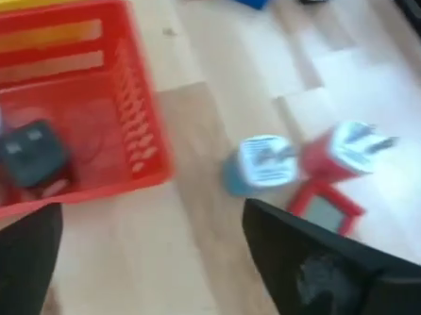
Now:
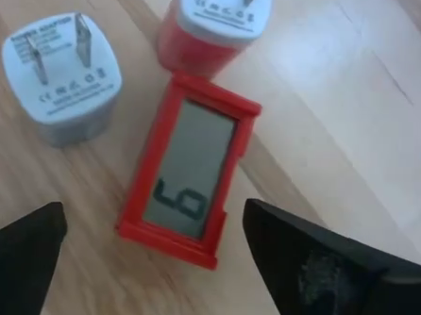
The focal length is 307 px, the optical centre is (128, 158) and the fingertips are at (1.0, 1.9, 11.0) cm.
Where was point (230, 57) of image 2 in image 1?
[352, 178]
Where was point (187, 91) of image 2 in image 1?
[318, 189]
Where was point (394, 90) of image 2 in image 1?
out of view
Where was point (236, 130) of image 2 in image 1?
[345, 221]
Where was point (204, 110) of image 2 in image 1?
[327, 203]
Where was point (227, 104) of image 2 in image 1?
[344, 203]
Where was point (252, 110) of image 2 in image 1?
[359, 212]
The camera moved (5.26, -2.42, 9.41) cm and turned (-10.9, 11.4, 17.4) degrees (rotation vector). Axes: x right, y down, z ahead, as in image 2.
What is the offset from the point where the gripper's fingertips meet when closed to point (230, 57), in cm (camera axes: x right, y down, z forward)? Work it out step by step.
In image 1: (352, 178)
Lens distortion: small, but the shift is too small to rely on once the turn is undone
Depth by eye ≈ 10.5 cm
Right of the camera = (x - centre x) * depth / focal length = (230 - 128) * 10.5 / 307 = 3.5 cm
Down from the camera = (y - centre y) * depth / focal length = (57 - 158) * 10.5 / 307 = -3.5 cm
From the fingertips = (right, down, depth) - fingertips = (3.5, -3.5, 10.5) - (1.0, 1.9, 11.0) = (2.5, -5.4, -0.5) cm
Between the fingers? no
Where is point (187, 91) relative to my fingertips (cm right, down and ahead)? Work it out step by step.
In image 1: (318, 189)
Lens distortion: small
With the camera's turn undone = (318, 189) rotated by (10.9, -11.4, -17.4) degrees = (237, 86)
Disparity in x = 237 - 187 = 50 px
Pixels from centre = 237 - 128 = 109 px
Depth = (focal length * move right - pixels from centre * move ahead) / disparity = (307 * 5.26 - 109 * 9.41) / 50 = (1614.82 - 1025.69) / 50 = 589.13 / 50 = 11.8 cm
Right of the camera = (x - centre x) * depth / focal length = (187 - 128) * 11.8 / 307 = 2.3 cm
Down from the camera = (y - centre y) * depth / focal length = (91 - 158) * 11.8 / 307 = -2.6 cm
From the fingertips = (right, down, depth) - fingertips = (2.3, -2.6, 11.8) - (1.0, 1.9, 11.0) = (1.3, -4.5, 0.8) cm
Between the fingers? no
